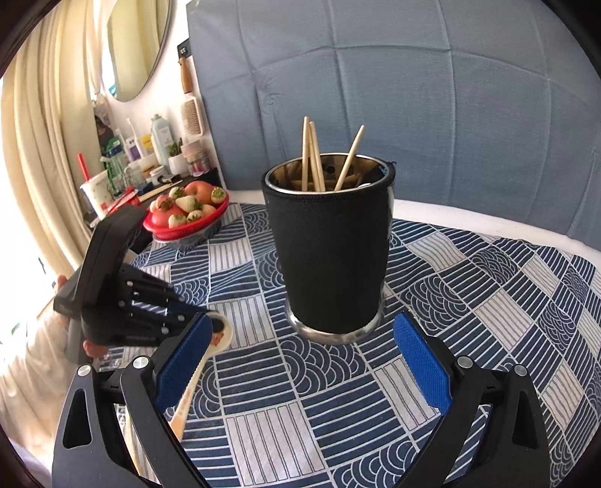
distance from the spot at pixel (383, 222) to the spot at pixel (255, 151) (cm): 45.3
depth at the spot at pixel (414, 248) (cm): 32.1
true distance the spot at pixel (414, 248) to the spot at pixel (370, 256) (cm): 19.3
